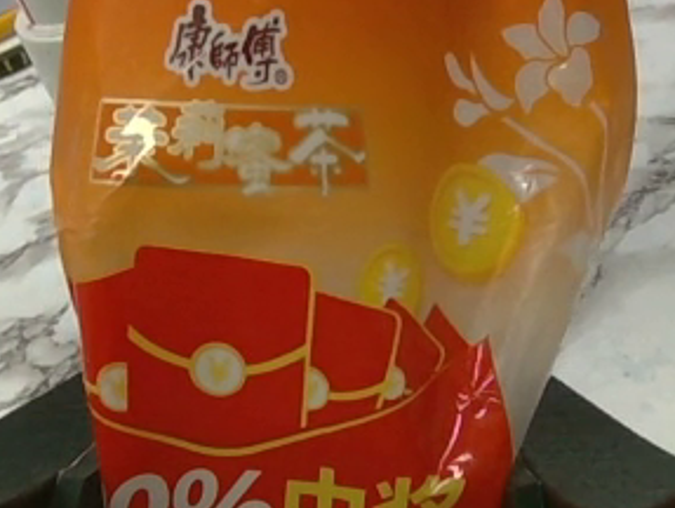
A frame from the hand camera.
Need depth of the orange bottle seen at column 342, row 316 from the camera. The camera sees the orange bottle seen at column 342, row 316 at a depth of 0.074 m.
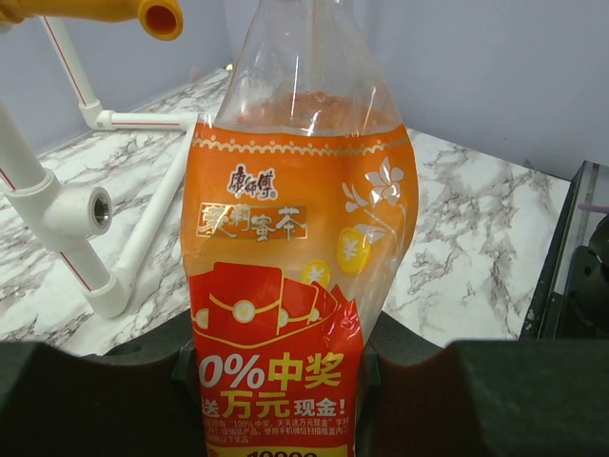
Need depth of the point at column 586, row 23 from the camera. The camera sees the point at column 586, row 23 at a depth of 0.486 m.
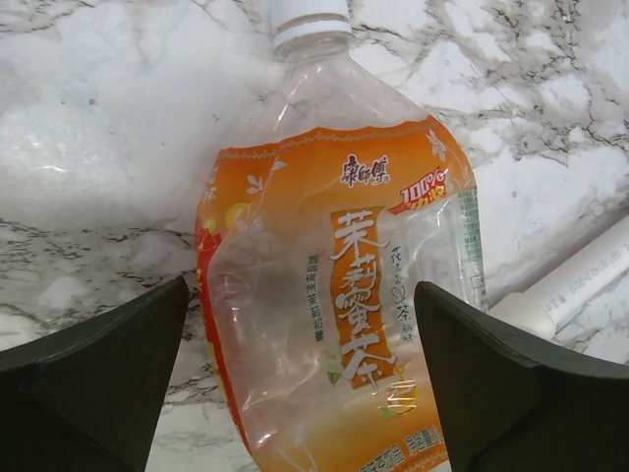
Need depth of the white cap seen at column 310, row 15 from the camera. The camera sees the white cap seen at column 310, row 15 at a depth of 0.148 m.
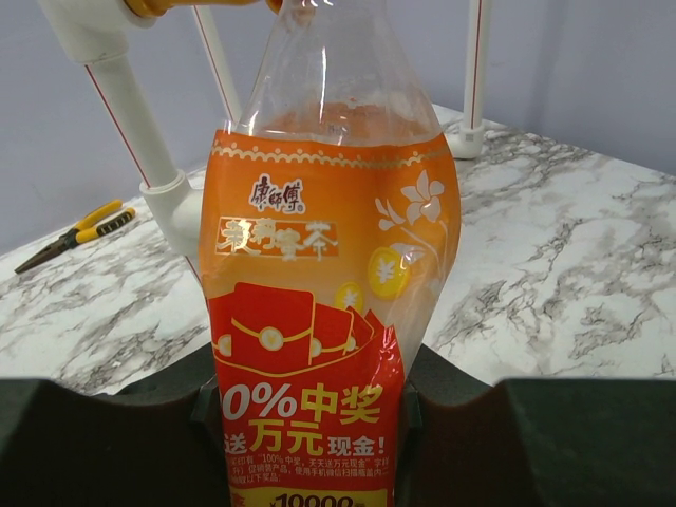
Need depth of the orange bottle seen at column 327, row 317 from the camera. The camera sees the orange bottle seen at column 327, row 317 at a depth of 0.074 m.
